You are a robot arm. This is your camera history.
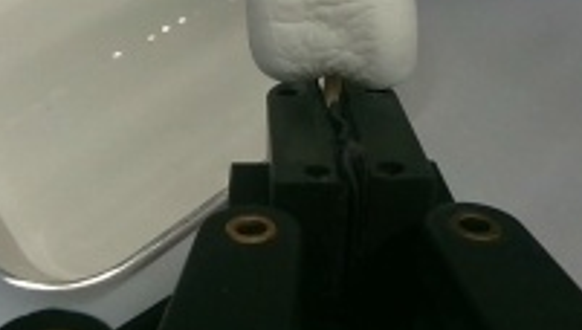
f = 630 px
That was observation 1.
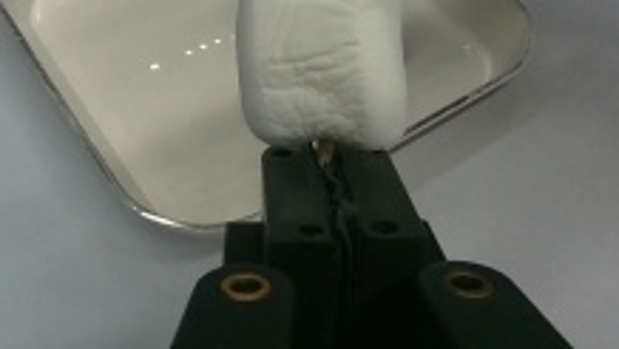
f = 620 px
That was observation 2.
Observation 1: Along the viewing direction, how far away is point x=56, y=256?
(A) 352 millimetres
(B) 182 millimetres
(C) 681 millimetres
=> B
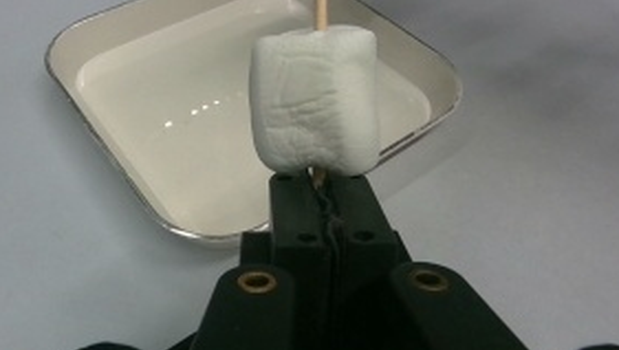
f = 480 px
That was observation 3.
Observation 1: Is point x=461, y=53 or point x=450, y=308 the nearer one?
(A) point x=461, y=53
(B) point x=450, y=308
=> B
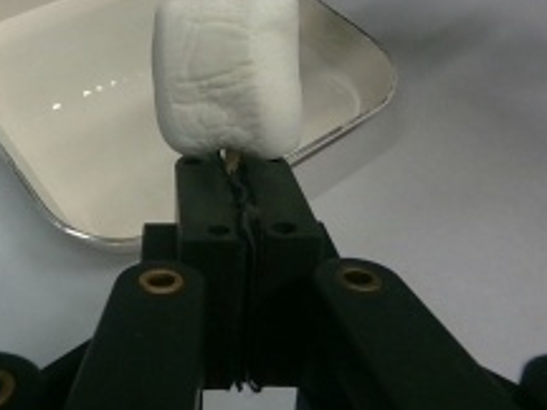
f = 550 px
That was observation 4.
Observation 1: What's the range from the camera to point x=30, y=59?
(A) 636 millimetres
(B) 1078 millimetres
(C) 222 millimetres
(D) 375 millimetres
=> C
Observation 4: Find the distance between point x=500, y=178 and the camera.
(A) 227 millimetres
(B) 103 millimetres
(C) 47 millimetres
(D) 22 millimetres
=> A
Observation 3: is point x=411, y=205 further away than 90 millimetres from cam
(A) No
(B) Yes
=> B
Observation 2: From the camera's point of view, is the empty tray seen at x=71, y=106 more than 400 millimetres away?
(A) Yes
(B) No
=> B
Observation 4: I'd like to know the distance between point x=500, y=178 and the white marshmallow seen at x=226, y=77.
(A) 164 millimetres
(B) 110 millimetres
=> A
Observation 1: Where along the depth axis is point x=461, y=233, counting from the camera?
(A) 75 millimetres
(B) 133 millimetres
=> A
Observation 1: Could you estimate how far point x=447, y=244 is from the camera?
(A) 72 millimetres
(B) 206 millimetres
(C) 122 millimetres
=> A
